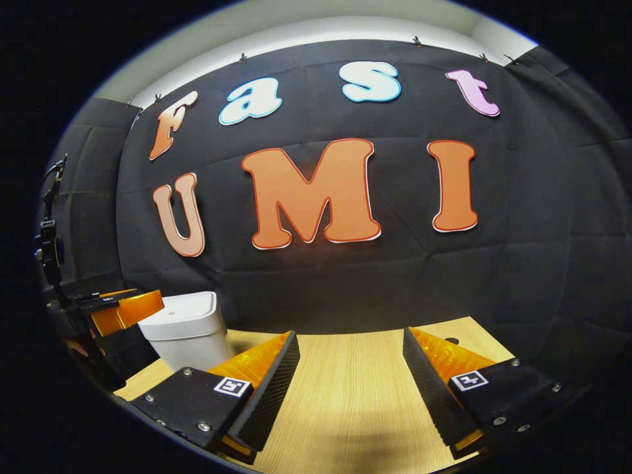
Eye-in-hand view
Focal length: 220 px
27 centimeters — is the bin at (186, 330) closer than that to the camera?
Nope
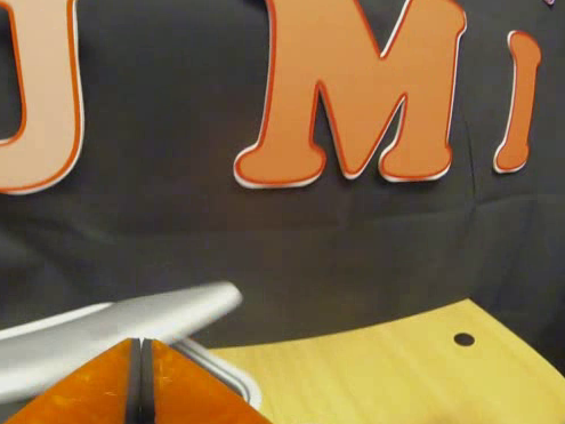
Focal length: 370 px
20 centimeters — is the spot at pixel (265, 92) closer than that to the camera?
Nope
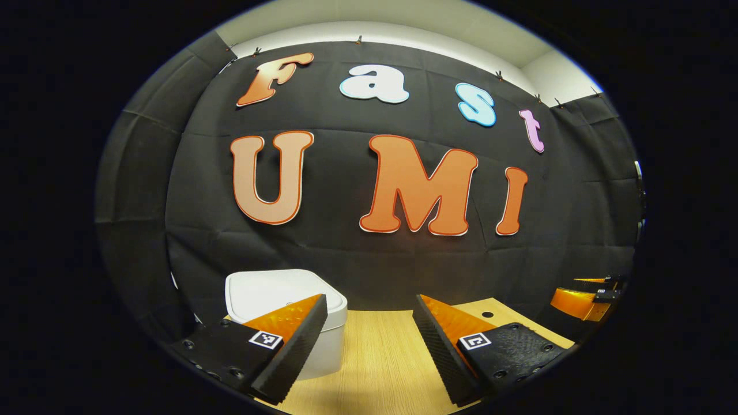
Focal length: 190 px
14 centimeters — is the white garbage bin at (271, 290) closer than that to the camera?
Nope
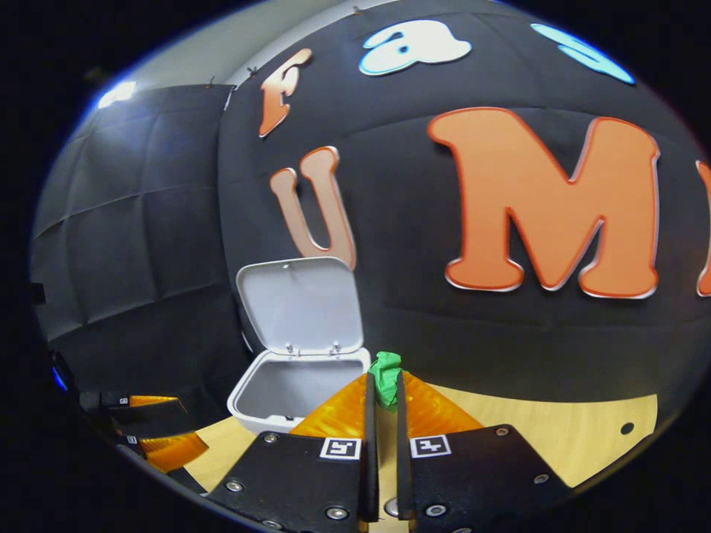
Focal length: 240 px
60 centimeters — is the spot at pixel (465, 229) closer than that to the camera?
Yep
